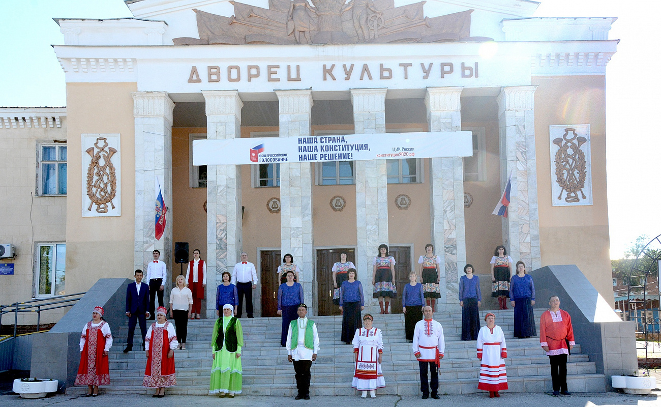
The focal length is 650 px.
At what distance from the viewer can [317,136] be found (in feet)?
48.8

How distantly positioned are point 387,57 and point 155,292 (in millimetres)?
7752

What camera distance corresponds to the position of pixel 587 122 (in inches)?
626

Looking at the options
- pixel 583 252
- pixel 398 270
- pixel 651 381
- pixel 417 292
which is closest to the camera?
pixel 651 381

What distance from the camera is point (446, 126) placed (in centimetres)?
1566

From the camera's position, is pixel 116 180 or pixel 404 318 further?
pixel 116 180

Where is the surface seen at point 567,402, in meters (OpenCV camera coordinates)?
(3.49, 2.93, 9.58)

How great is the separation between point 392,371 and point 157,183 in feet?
24.7

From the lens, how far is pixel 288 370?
434 inches

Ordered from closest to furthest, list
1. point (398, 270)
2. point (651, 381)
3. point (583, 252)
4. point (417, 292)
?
point (651, 381) → point (417, 292) → point (583, 252) → point (398, 270)

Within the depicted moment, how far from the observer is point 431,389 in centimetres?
1000

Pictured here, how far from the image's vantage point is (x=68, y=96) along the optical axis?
1580cm

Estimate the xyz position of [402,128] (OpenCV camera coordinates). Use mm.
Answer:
(2175, -2252, 19609)

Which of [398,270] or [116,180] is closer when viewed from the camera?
[116,180]

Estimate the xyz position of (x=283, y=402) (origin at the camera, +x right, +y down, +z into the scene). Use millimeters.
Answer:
(-707, 2994, 9758)

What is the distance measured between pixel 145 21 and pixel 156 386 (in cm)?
943

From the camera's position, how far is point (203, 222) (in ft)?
62.7

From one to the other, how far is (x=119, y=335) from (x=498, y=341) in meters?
7.46

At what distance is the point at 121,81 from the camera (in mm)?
15859

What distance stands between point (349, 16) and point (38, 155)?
33.5 ft

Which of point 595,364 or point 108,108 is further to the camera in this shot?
point 108,108

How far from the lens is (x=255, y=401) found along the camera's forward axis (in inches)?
386

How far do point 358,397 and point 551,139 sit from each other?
8.86 m
